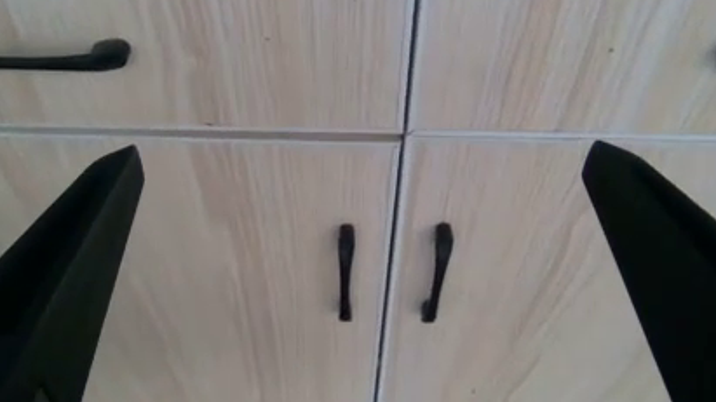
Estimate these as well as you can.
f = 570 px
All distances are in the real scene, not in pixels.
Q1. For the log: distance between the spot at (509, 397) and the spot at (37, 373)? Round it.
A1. 31 in

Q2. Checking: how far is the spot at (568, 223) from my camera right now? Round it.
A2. 19 in

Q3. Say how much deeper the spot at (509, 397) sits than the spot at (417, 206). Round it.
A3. 12 in

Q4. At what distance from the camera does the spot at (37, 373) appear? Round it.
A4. 3 in

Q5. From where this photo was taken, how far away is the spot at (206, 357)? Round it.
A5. 27 in

